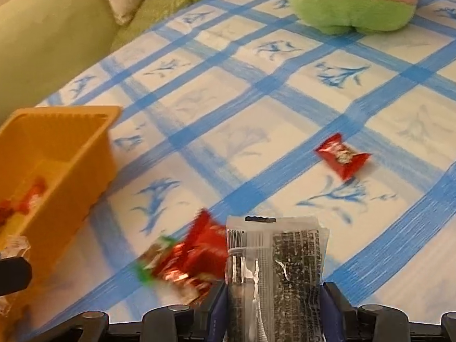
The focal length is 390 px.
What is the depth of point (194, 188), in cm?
33.5
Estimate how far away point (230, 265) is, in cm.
14.7
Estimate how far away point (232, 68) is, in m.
0.459
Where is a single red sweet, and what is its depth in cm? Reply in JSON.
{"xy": [340, 156], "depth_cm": 29.7}
